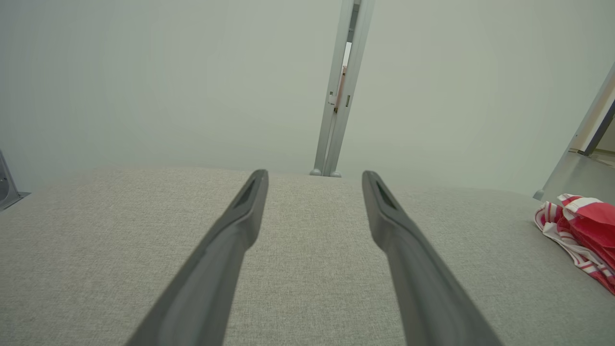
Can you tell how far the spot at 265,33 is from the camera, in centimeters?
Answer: The range from the camera to the spot at 265,33 is 62.5cm.
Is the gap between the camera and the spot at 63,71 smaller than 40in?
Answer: yes
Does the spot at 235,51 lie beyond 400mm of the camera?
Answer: yes
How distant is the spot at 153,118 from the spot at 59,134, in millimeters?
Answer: The spot at 153,118 lies at a distance from the spot at 59,134 of about 292mm.
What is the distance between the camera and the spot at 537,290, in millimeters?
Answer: Relative to the camera, the spot at 537,290 sits at a depth of 283mm.
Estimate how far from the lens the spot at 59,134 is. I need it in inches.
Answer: The estimated depth of the spot at 59,134 from the camera is 26.2in.
